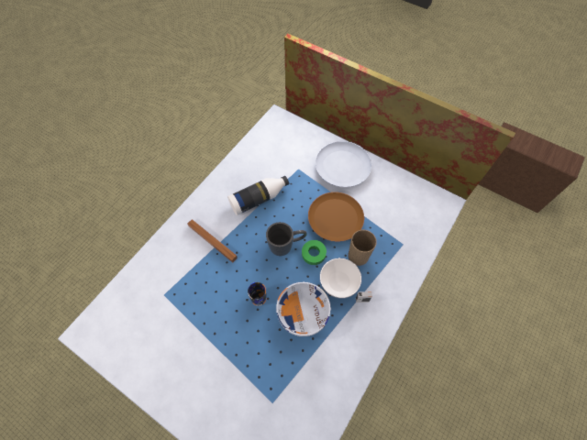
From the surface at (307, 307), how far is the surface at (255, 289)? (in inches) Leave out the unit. 6
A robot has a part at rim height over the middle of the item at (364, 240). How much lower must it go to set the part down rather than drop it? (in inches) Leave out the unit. 4
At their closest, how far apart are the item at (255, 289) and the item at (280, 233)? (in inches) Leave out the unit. 4
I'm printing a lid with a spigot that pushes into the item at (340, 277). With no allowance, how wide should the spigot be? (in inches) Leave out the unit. 4
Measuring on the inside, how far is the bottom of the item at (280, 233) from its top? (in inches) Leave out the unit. 3
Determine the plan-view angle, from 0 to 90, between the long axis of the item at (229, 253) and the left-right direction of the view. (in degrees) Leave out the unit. 40
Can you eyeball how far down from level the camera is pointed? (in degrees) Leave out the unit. 62
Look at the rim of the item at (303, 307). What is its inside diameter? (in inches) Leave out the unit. 5
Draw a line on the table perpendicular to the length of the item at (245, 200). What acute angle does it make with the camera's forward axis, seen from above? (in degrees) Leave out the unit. 30
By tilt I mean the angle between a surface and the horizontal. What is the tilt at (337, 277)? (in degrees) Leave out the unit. 1
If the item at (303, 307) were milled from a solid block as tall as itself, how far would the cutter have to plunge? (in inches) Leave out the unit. 2
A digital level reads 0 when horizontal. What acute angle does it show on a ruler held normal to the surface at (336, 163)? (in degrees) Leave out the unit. 90
